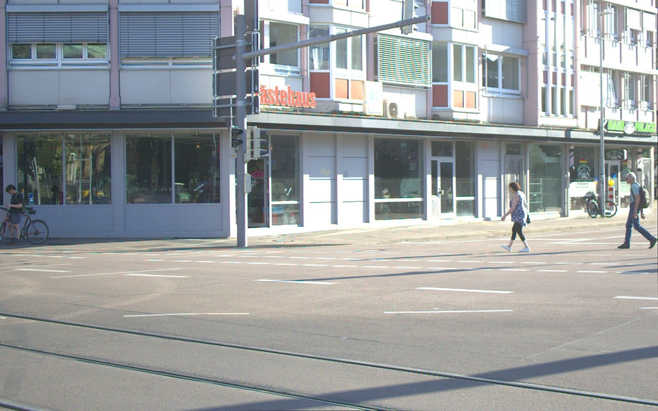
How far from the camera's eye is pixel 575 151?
5031cm

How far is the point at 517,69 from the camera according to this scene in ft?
158

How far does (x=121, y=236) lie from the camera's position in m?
35.0

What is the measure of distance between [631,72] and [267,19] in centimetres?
2734

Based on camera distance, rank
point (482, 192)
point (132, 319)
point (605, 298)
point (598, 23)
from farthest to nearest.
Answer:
1. point (598, 23)
2. point (482, 192)
3. point (605, 298)
4. point (132, 319)

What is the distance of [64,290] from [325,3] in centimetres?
2225

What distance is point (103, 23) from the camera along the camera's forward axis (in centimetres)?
3423

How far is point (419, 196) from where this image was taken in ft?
142

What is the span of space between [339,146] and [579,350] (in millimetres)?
27856

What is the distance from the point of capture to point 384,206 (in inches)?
1585

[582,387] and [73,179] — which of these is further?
[73,179]

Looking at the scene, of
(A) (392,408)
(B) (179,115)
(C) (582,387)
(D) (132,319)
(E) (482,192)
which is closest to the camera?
(A) (392,408)

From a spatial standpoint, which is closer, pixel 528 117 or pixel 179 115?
pixel 179 115

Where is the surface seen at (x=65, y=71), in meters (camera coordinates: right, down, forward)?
(-7.65, -3.78, 34.36)

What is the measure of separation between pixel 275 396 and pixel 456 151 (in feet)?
131

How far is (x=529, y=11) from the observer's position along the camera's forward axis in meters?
47.1

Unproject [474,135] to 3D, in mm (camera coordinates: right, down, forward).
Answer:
(5376, -2369, 42654)

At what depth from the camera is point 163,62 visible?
3455 centimetres

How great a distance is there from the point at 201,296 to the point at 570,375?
24.7ft

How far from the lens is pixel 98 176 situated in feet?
151

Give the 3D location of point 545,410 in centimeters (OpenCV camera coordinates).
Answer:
(153, 145, 820)

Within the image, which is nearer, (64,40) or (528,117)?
(64,40)

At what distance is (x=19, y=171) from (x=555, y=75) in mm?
22916
